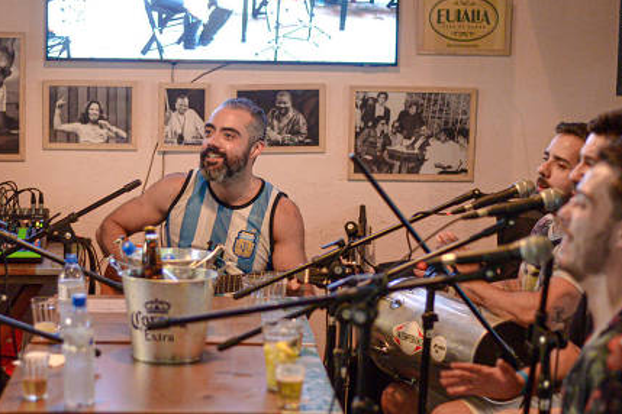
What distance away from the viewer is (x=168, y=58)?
536 centimetres

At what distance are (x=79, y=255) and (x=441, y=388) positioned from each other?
7.39ft

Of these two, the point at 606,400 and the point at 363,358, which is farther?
the point at 363,358

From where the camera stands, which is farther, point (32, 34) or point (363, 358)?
point (32, 34)

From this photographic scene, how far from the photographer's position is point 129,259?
3.36 metres

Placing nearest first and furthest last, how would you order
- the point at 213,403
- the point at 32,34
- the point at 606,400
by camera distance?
the point at 606,400 < the point at 213,403 < the point at 32,34

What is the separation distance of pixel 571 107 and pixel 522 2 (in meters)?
0.58

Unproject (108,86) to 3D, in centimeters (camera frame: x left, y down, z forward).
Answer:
(99, -59, 538)

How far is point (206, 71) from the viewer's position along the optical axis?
17.8 ft

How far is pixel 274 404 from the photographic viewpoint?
8.72 feet

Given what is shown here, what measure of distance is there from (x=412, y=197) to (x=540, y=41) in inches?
39.7

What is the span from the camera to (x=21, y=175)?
5.37 m

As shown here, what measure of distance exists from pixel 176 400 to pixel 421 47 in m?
3.26

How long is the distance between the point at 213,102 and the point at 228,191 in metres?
0.86

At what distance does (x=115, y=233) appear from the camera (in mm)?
4698

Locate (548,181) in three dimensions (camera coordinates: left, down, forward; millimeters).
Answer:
(-882, -94, 4183)

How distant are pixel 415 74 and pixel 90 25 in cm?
161

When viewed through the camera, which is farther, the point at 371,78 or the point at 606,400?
the point at 371,78

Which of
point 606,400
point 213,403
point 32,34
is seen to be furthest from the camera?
point 32,34

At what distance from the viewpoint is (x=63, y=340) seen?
107 inches

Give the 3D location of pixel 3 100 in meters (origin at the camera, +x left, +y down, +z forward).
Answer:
(1.49, -0.52, 5.32)

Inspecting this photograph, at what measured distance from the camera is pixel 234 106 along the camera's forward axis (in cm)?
482

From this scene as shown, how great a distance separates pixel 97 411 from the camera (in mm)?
2546
